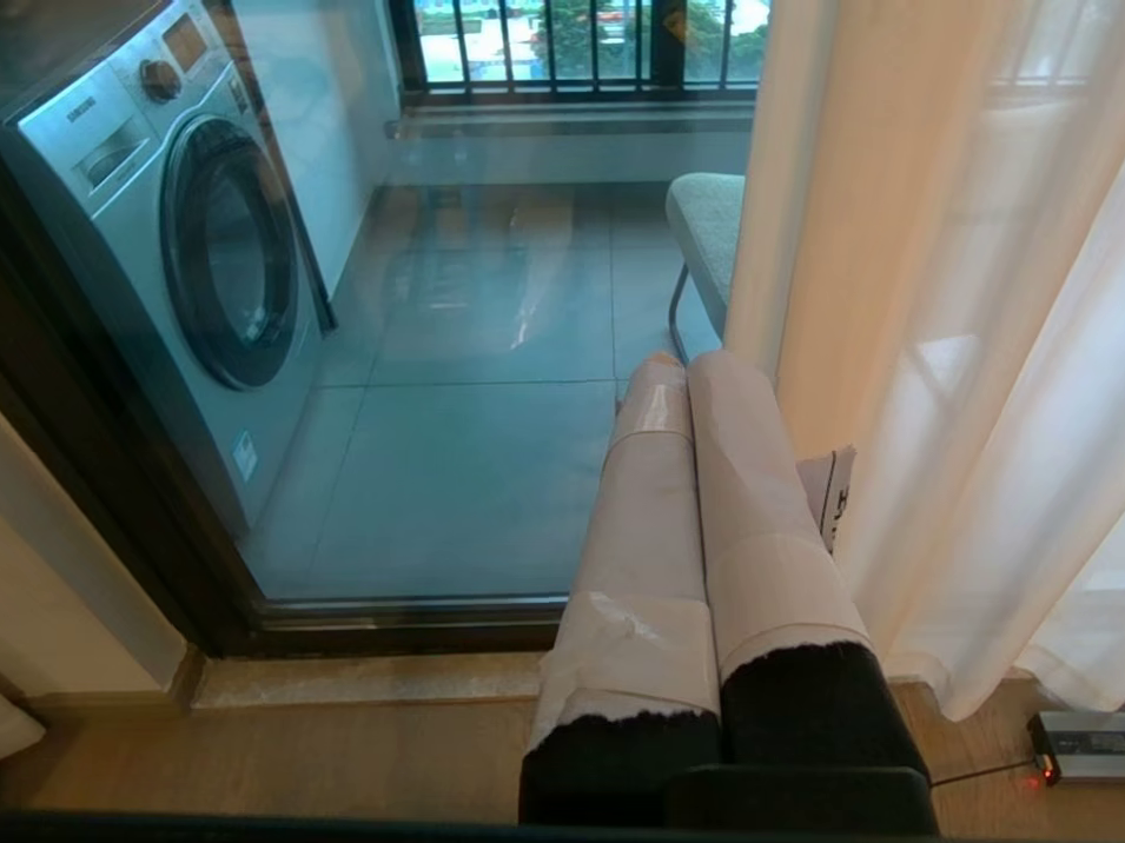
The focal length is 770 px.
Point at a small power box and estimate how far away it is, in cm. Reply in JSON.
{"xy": [1124, 749], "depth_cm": 118.1}
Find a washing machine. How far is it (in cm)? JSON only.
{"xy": [134, 151], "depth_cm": 71.3}
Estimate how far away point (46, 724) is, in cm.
122.9
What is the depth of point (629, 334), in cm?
87.3
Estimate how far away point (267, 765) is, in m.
1.193
